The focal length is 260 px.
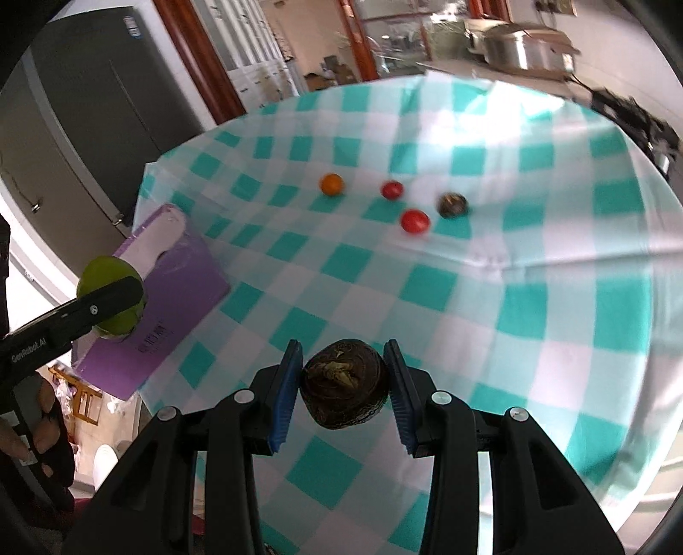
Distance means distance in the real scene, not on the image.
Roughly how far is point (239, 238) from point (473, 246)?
0.391m

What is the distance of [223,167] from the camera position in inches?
19.75

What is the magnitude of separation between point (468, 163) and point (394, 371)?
360 millimetres

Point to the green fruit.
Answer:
(104, 274)

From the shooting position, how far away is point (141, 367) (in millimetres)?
302

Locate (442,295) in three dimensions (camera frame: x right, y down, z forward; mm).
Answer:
(109, 12, 271)

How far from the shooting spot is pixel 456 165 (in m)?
0.344

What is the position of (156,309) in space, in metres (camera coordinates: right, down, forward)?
(-0.251, 0.034, 0.290)

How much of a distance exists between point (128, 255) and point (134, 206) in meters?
0.385

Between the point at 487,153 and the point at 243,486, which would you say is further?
the point at 487,153

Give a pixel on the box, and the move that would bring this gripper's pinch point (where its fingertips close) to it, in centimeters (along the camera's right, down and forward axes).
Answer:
[171,290], offset (-22.9, -2.8, 16.9)

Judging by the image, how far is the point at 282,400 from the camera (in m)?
0.080

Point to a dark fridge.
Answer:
(86, 120)

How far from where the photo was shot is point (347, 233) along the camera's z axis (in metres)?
0.375

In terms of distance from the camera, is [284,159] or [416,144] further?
[284,159]

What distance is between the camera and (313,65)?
3.771 metres

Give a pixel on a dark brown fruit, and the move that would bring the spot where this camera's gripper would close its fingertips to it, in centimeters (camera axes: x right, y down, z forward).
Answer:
(345, 384), offset (0.0, 0.1, -3.5)

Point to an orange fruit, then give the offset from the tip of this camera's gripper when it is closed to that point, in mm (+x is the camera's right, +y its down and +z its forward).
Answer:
(332, 185), offset (-18, -205, 296)

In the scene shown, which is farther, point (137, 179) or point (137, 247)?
point (137, 179)

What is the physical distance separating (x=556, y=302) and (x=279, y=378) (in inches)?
9.20

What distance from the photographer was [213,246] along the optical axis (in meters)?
0.471

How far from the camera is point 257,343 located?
0.302 m
